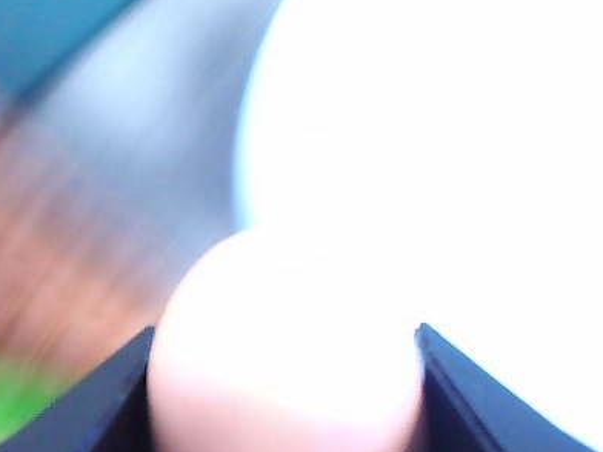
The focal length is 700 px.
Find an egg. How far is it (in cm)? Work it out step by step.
Position in the image: (286, 363)
Opposite edges: (148, 387), (420, 387)
Size in the image = 420 - 148 = 272 px
Actual size ~ 4.0 cm
Distance from the camera = focal length * actual size / size in the image = 700 * 4.0 / 272 = 10.3 cm
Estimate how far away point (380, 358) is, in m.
0.10
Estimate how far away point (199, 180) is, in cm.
33.2
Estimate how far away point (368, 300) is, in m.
0.10
